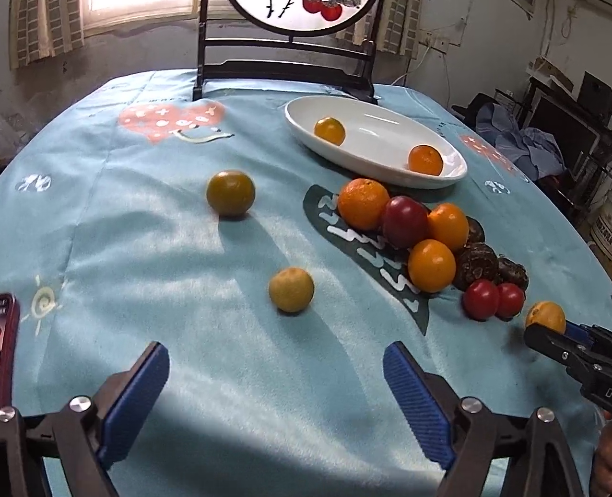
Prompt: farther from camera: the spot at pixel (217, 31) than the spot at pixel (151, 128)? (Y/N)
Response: Y

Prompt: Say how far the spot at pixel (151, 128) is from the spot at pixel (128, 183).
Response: 129 millimetres

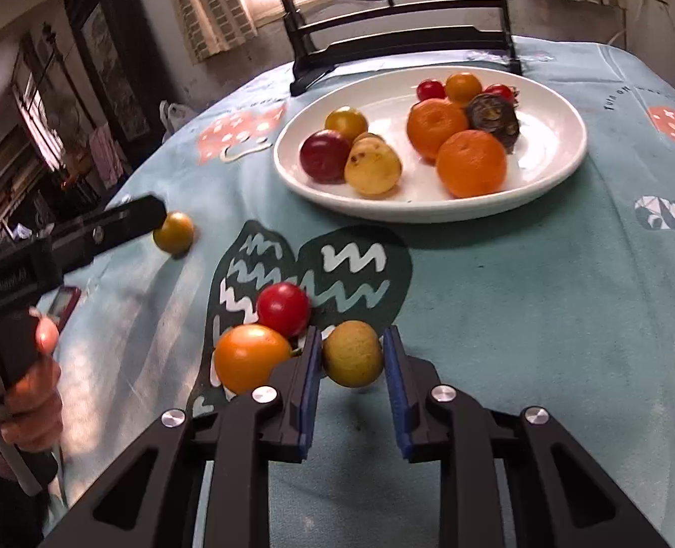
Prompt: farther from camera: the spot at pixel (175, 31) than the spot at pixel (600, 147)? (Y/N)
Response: Y

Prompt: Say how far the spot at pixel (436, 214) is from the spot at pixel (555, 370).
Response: 95 millimetres

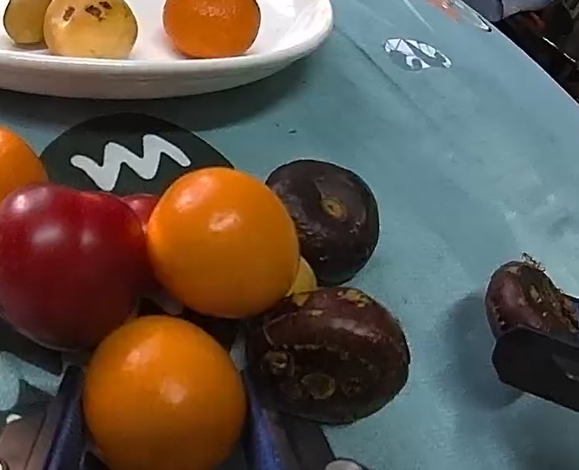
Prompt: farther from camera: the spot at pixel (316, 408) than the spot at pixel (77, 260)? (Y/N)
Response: Y

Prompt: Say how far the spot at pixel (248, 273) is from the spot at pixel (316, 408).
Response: 41 millimetres

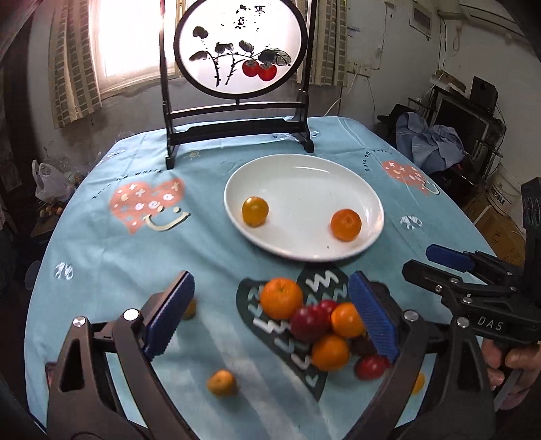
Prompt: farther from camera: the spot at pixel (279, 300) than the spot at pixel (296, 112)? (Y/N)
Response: N

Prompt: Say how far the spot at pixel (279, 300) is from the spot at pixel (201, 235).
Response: 153 millimetres

